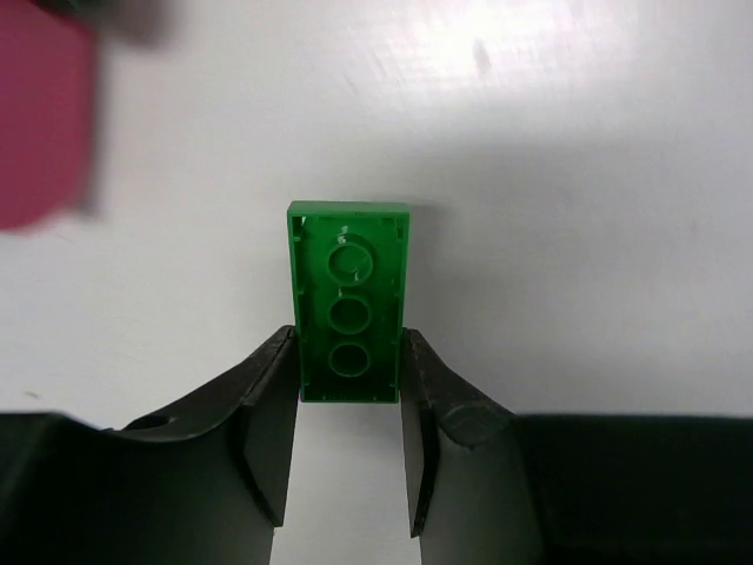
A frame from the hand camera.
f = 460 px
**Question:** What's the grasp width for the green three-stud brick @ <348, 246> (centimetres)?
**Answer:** I'd estimate 3.0 cm.

